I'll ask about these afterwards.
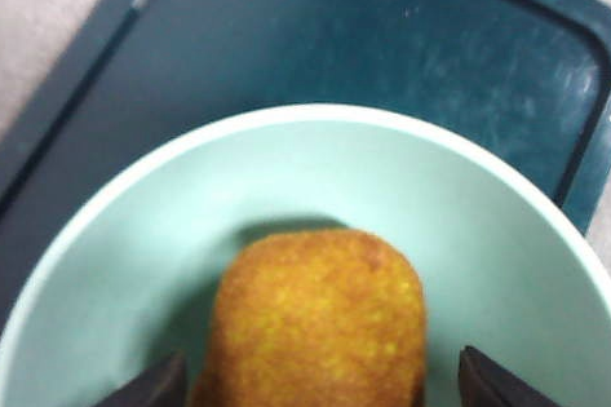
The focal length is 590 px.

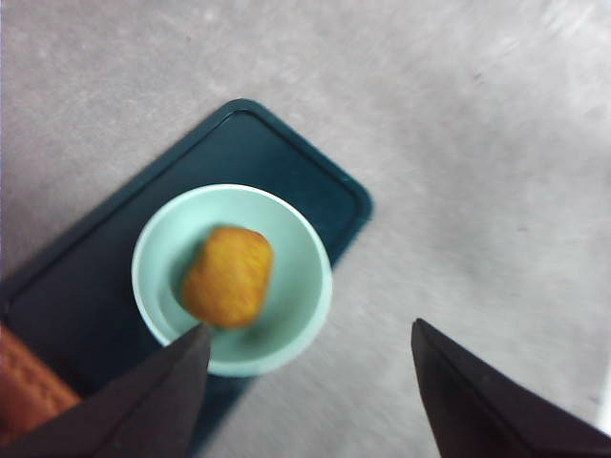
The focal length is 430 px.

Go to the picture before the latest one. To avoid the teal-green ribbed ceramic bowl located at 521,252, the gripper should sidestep left.
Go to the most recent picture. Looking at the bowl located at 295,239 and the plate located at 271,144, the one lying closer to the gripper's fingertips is the bowl.
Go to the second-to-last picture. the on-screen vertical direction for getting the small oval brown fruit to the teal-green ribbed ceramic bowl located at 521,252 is up
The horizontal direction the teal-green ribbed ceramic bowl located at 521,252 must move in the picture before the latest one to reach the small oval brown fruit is left.
